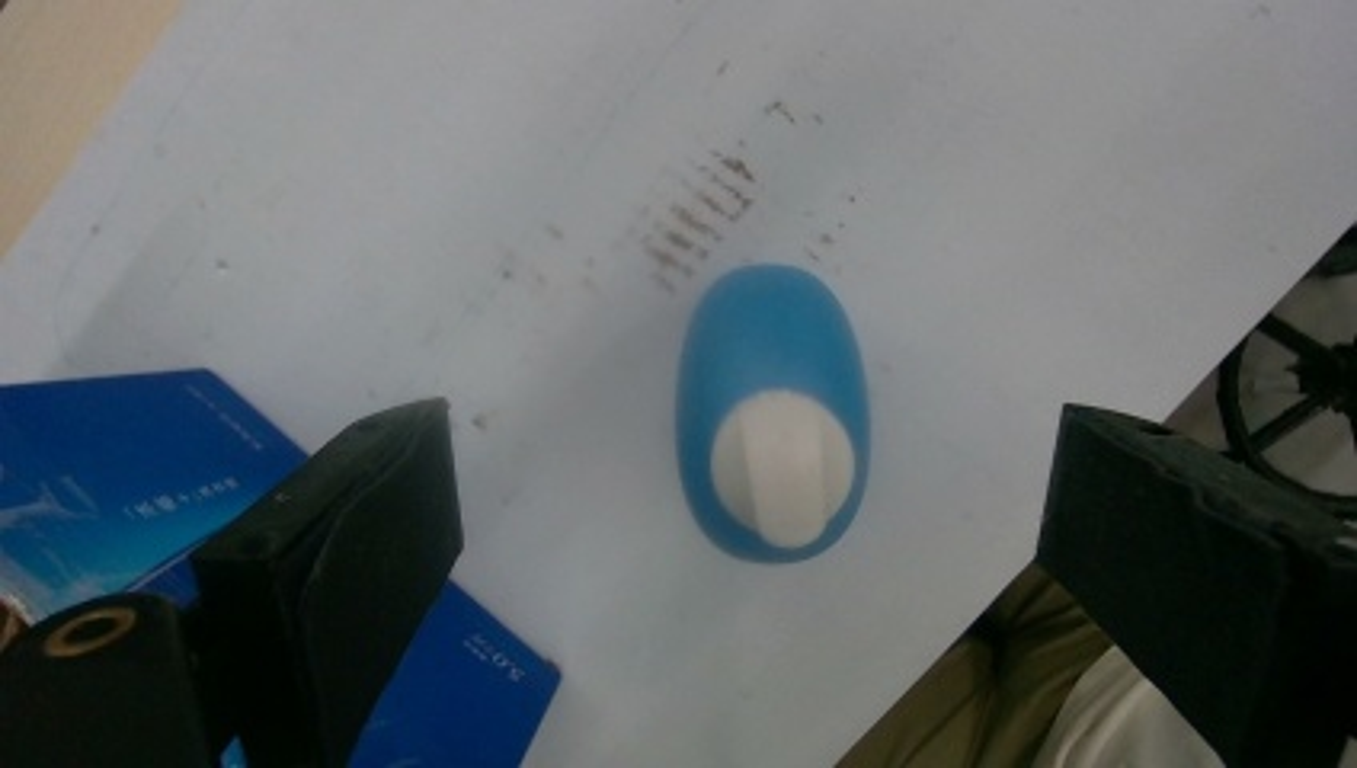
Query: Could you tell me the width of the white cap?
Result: 3.3 cm
